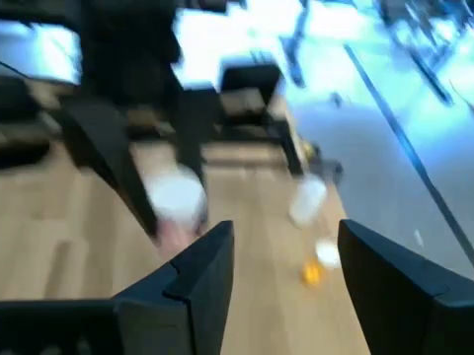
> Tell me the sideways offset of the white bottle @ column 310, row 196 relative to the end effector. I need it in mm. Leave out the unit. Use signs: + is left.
-46
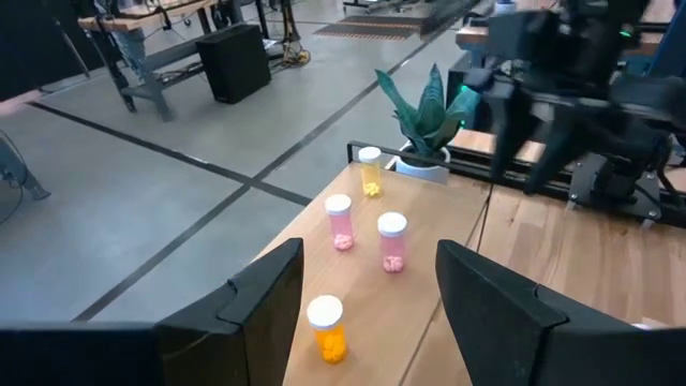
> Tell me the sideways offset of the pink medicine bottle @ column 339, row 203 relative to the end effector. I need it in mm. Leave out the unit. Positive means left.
17
